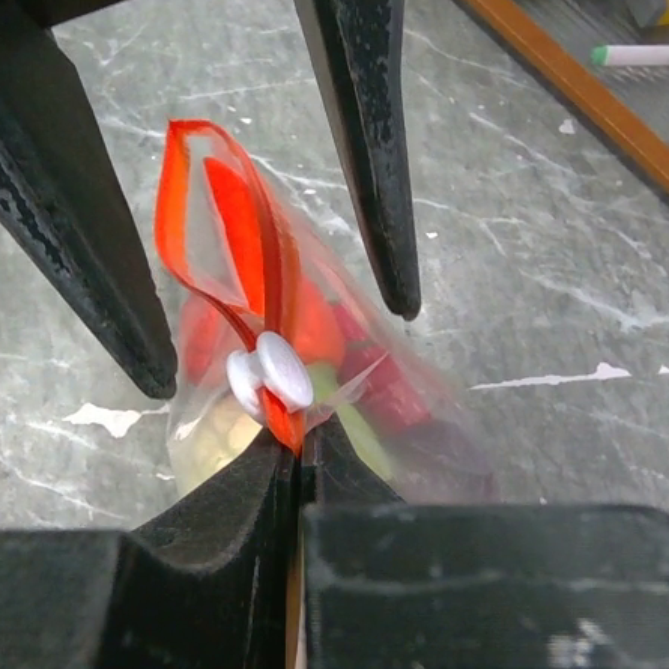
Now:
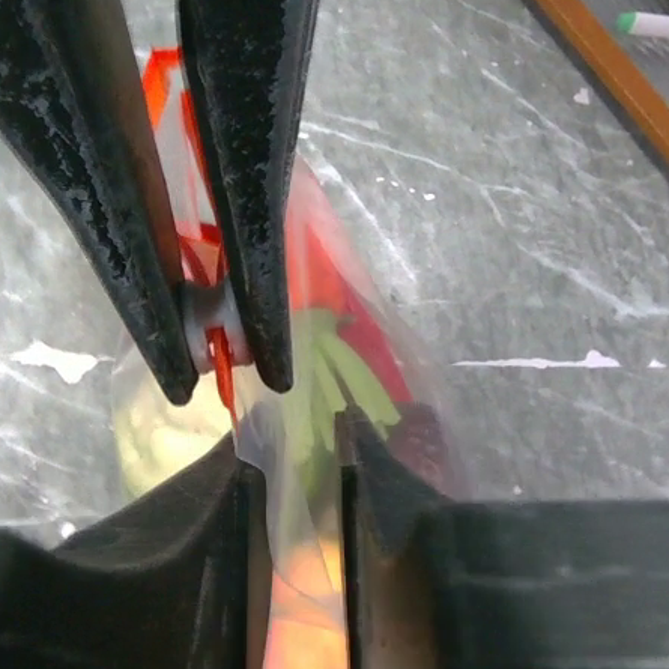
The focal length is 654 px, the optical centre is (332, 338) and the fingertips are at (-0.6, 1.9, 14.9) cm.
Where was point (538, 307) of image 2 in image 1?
[546, 327]
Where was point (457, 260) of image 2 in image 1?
[464, 291]
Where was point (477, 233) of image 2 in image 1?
[480, 264]
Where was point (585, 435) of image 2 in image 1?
[603, 443]
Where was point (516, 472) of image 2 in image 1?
[540, 485]
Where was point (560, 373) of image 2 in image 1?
[572, 387]
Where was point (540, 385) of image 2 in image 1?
[555, 400]
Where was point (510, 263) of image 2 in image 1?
[515, 289]
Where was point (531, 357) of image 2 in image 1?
[544, 374]
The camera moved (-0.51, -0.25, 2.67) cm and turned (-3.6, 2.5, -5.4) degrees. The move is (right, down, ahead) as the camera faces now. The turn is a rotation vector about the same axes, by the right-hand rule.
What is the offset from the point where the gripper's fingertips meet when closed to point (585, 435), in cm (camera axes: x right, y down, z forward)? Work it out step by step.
Same point in image 1: (603, 443)
Lens distortion: small
With the camera's turn undone = (603, 443) rotated by (3.6, -2.5, 5.4) degrees = (559, 423)
Parallax in x = 559 − 585 = -26 px
Pixels from centre = 559 − 332 = 227 px
Depth = (focal length × move right − pixels from centre × move ahead) ÷ parallax = (654 × (-0.51) − 227 × 2.67) ÷ (-26) = (-333.54 − 606.09) ÷ (-26) = -939.63 ÷ (-26) = 36.1 cm
Right of the camera = (x − centre x) × depth ÷ focal length = (585 − 332) × 36.1 ÷ 654 = 14.0 cm
Down from the camera = (y − centre y) × depth ÷ focal length = (435 − 338) × 36.1 ÷ 654 = 5.4 cm
From the fingertips = (right, down, depth) − fingertips = (14.0, 5.4, 36.1) − (-0.6, 1.9, 14.9) = (14.6, 3.5, 21.2) cm
If I closed now, would that point be between the fingertips? no
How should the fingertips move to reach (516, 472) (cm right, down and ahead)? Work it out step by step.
Same point in image 1: (540, 485)
Lens distortion: small
With the camera's turn undone = (540, 485) rotated by (3.6, -2.5, 5.4) degrees = (494, 458)
Parallax in x = 494 − 516 = -22 px
Pixels from centre = 494 − 332 = 162 px
Depth = (focal length × move right − pixels from centre × move ahead) ÷ parallax = (654 × (-0.51) − 162 × 2.67) ÷ (-22) = (-333.54 − 432.54) ÷ (-22) = -766.08 ÷ (-22) = 34.8 cm
Right of the camera = (x − centre x) × depth ÷ focal length = (516 − 332) × 34.8 ÷ 654 = 9.8 cm
Down from the camera = (y − centre y) × depth ÷ focal length = (472 − 338) × 34.8 ÷ 654 = 7.1 cm
From the fingertips = (right, down, depth) − fingertips = (9.8, 7.1, 34.8) − (-0.6, 1.9, 14.9) = (10.4, 5.2, 19.9) cm
If I closed now, would that point be between the fingertips? no
